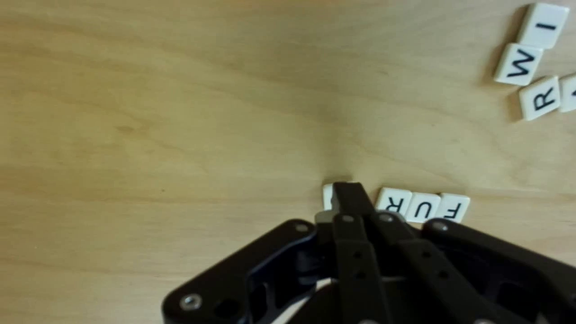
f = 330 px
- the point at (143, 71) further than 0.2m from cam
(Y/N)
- N.
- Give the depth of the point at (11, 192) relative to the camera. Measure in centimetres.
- 17.1cm.
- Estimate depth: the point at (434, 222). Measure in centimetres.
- 12.2cm.
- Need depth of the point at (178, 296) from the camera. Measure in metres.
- 0.087m.
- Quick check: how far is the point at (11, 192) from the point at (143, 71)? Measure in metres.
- 0.097m.
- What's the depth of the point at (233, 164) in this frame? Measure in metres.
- 0.176m.
